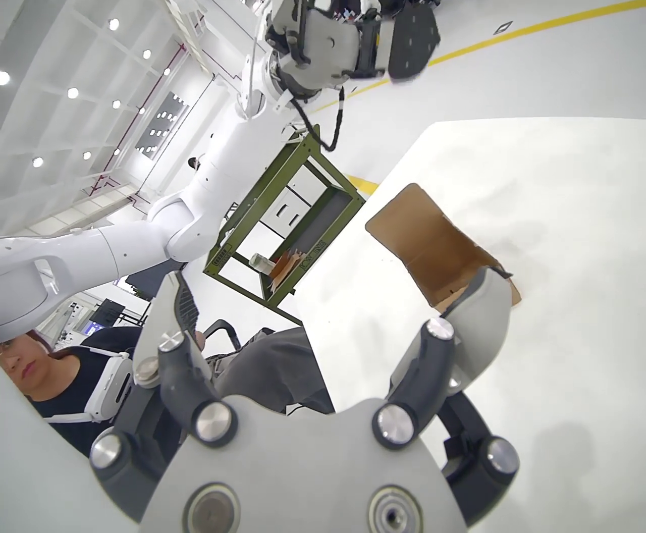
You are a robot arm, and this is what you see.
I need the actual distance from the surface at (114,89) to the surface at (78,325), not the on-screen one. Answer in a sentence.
A string stretched from the surface at (114,89) to the surface at (78,325) would measure 15.0 feet.
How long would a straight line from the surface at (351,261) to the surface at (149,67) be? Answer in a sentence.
The distance separating the surface at (351,261) and the surface at (149,67) is roughly 23.0 feet.
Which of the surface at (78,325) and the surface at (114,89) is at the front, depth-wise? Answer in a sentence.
Looking at the surface at (78,325) and the surface at (114,89), the camera sits closer to the surface at (78,325).
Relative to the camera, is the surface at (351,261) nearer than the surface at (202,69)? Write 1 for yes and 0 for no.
1
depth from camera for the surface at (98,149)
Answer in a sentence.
The camera depth at the surface at (98,149) is 16.4 feet.
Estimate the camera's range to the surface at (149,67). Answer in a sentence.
The surface at (149,67) is at a depth of 16.1 feet.
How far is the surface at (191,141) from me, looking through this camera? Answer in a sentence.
The z-distance from the camera to the surface at (191,141) is 18.2 feet.
